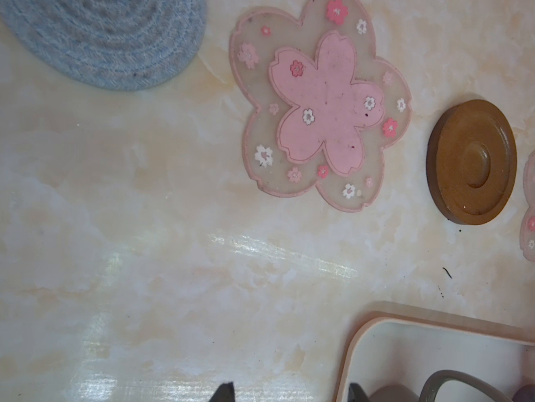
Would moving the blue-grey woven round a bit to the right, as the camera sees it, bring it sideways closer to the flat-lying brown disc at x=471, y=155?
Yes
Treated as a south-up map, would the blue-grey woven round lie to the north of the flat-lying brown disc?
No
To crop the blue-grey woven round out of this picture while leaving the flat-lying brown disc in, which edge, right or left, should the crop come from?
Left
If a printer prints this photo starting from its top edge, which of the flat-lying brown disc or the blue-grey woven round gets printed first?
The blue-grey woven round
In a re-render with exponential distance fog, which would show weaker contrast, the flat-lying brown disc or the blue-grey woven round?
The flat-lying brown disc
